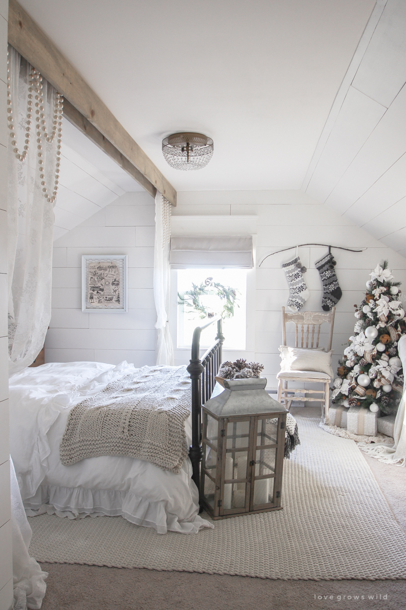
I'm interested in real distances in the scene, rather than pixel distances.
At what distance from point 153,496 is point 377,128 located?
2311 mm

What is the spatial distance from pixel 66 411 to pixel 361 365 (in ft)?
8.39

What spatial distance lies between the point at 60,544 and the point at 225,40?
2.44 m

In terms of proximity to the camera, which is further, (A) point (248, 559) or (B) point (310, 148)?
(B) point (310, 148)

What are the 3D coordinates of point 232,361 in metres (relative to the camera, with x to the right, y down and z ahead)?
(0.31, 0.60, 4.66)

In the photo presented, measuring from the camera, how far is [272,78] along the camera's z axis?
7.57ft

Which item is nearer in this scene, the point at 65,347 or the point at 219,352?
the point at 219,352

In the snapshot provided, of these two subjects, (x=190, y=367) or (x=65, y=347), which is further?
(x=65, y=347)

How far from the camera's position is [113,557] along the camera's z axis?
1.94m

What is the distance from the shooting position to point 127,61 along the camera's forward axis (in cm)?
217

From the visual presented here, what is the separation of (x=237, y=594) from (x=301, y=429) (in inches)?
87.7

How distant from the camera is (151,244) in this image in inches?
188

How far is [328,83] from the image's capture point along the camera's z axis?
7.67 ft

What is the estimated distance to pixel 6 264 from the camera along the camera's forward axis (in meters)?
1.55

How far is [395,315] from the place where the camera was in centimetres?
369

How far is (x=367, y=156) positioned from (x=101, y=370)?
7.94ft

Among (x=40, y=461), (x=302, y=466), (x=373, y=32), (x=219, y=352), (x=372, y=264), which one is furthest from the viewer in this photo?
(x=372, y=264)

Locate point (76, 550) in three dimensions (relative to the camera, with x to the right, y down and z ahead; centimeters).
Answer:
(-58, 112, 198)

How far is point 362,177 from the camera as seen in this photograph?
3.25m

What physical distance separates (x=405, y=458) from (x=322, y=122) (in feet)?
7.74

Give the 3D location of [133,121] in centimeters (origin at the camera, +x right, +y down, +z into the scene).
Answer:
(-46, -122, 289)

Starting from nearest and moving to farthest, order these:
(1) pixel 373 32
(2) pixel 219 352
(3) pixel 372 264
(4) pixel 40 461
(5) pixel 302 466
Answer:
(1) pixel 373 32, (4) pixel 40 461, (5) pixel 302 466, (2) pixel 219 352, (3) pixel 372 264

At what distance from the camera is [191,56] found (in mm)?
2113
